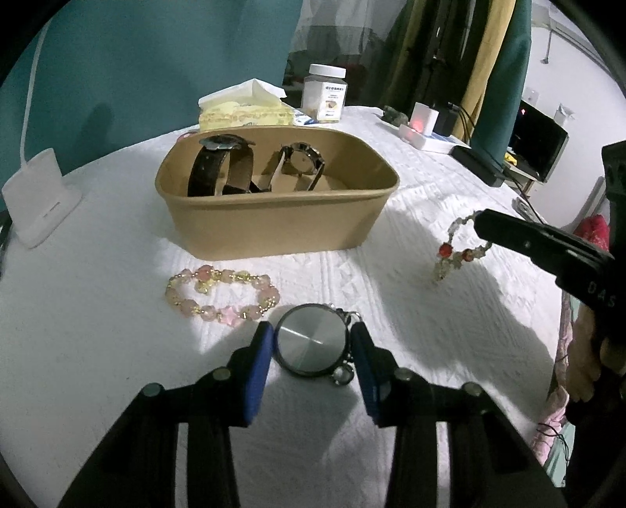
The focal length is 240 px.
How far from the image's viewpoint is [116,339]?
10.6cm

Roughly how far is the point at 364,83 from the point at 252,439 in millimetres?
1564

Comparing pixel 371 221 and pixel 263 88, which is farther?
pixel 263 88

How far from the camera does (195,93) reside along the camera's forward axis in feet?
0.904

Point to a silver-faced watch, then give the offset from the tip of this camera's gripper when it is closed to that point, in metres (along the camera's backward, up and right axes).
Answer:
[303,160], offset (-0.075, 0.133, -0.006)

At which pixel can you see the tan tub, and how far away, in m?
(273,231), 0.145 m

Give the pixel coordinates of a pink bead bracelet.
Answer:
(222, 294)

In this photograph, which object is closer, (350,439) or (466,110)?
(350,439)

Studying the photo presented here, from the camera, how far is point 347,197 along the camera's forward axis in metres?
0.132

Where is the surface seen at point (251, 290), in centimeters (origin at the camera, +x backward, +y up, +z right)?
(-14.6, -1.4, -3.7)

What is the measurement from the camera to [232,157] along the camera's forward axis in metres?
0.163

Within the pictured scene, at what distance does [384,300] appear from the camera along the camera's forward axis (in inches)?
6.15

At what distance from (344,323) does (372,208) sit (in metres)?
0.077

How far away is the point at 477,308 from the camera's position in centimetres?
16.1

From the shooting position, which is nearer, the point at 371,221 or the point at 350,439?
the point at 350,439

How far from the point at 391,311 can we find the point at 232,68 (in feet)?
1.339

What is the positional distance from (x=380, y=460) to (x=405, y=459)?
0.235 ft

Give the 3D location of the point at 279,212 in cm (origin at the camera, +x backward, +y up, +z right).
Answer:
(-13.2, 3.1, -1.7)

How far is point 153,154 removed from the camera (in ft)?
0.834

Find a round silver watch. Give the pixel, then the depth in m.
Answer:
(310, 339), 0.119 m

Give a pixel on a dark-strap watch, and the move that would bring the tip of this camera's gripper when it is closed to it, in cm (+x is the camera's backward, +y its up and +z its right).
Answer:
[219,164], offset (0.5, 9.5, -5.3)

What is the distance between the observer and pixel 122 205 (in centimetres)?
18.1
